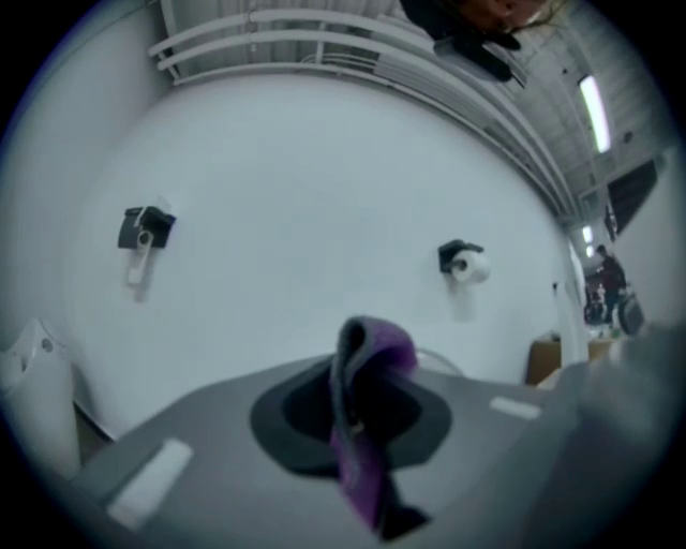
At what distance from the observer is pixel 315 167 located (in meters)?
0.510

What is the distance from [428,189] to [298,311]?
2.327ft

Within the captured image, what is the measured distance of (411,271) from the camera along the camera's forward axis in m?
0.503

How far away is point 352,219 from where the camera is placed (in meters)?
0.495

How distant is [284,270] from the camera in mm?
421

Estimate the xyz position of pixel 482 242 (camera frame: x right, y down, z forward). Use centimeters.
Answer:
(67.1, -15.7, 62.9)

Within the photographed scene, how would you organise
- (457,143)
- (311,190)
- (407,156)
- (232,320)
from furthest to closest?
(457,143)
(407,156)
(311,190)
(232,320)

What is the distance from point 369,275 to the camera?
0.469 m

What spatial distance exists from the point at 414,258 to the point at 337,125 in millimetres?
696

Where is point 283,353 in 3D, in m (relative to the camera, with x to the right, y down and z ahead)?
(-0.156, 0.202, 0.379)

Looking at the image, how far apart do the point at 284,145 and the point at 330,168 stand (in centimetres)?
21.9

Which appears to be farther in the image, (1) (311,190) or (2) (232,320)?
(1) (311,190)

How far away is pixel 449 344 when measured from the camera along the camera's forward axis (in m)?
0.482

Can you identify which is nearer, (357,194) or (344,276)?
(344,276)

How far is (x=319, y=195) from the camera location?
1.605ft

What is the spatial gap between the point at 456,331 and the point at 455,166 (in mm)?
902

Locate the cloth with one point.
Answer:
[369, 440]

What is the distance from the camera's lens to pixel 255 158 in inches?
18.52
